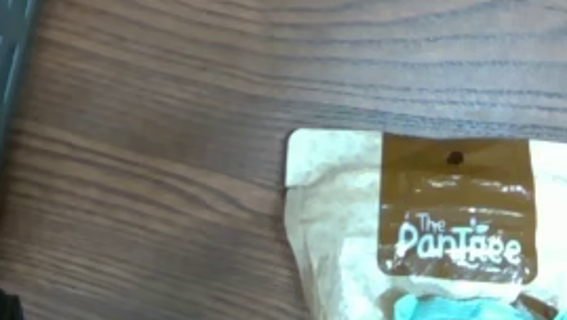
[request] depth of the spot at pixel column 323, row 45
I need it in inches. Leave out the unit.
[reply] 13.1
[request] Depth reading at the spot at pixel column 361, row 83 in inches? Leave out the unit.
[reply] 13.1
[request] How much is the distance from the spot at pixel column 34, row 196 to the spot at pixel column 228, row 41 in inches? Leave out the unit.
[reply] 4.6
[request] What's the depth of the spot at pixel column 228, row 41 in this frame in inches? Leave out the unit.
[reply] 13.2
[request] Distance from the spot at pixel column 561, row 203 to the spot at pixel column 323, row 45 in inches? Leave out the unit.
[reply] 5.3
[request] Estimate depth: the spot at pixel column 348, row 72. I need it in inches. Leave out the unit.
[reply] 13.1
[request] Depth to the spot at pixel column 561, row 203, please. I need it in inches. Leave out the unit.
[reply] 11.9
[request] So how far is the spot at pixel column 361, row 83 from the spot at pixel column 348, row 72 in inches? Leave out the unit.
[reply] 0.3
